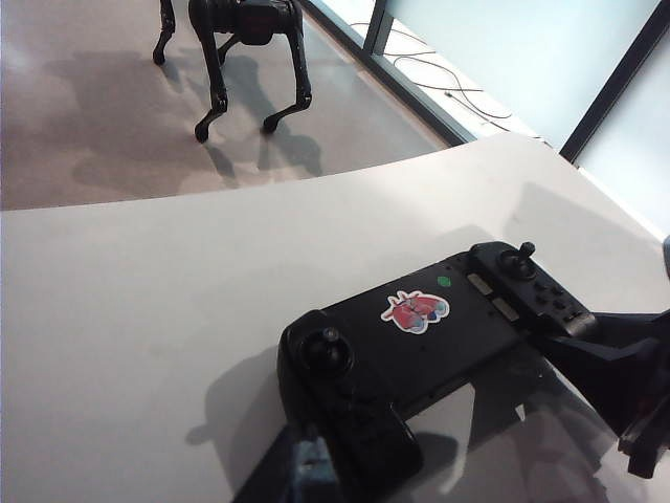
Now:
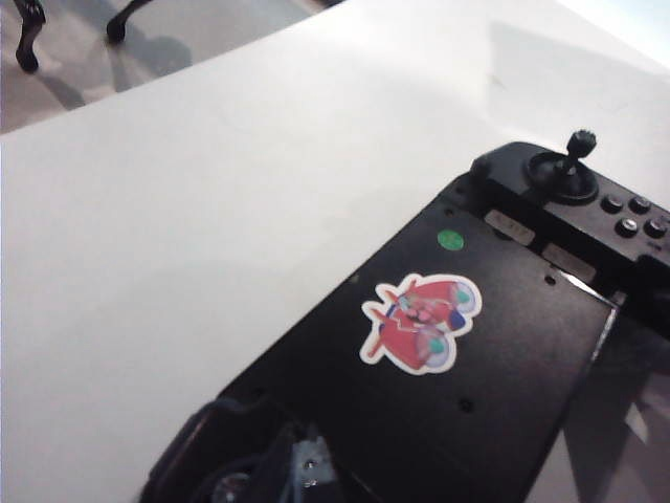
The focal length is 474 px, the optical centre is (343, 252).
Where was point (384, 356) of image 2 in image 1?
[391, 320]
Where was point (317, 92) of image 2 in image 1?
[397, 196]
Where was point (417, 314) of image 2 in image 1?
[413, 308]
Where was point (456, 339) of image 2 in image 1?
[429, 323]
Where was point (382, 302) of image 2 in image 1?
[398, 298]
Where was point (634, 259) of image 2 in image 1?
[539, 315]
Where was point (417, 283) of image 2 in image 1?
[418, 295]
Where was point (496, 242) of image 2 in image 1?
[468, 289]
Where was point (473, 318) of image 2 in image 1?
[441, 317]
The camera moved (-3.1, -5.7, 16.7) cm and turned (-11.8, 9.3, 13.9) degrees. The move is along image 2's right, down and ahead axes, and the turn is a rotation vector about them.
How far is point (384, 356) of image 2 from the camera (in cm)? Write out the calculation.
In image 1: (391, 320)
Lens distortion: small
Without the rotation = (391, 320) rotated by (11.8, -9.3, -13.9) degrees = (317, 218)
Shift in y = 218 - 356 = -138 px
Pixels from centre = 218 - 252 = -34 px
Depth = (focal length × move down - pixels from centre × move ahead) / shift = (474 × (-5.7) - (-34) × 16.7) / (-138) = (-2701.8 - (-567.8)) / (-138) = -2134 / (-138) = 15.5 cm
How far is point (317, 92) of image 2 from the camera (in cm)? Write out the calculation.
In image 1: (397, 196)
Lens distortion: small
Without the rotation = (397, 196) rotated by (11.8, -9.3, -13.9) degrees = (293, 92)
Shift in x = 293 - 317 = -24 px
Pixels from centre = 293 - 343 = -50 px
Depth = (focal length × move right - pixels from centre × move ahead) / shift = (474 × (-3.1) - (-50) × 16.7) / (-24) = (-1469.4 - (-835)) / (-24) = -634.4 / (-24) = 26.4 cm
